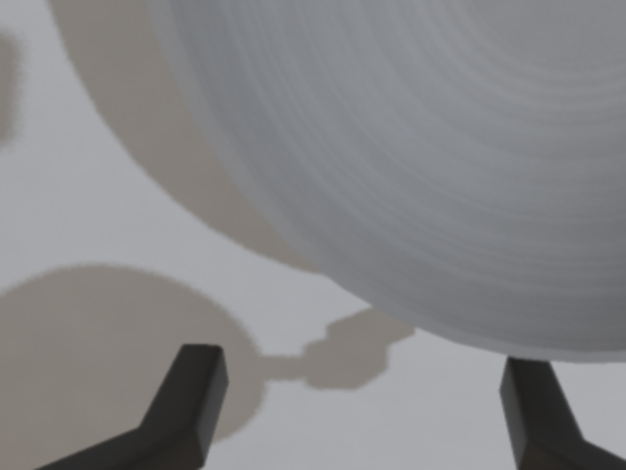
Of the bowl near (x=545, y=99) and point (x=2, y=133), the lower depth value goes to the bowl near (x=545, y=99).
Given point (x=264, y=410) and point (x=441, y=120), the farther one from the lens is point (x=264, y=410).
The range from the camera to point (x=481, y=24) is 115mm.
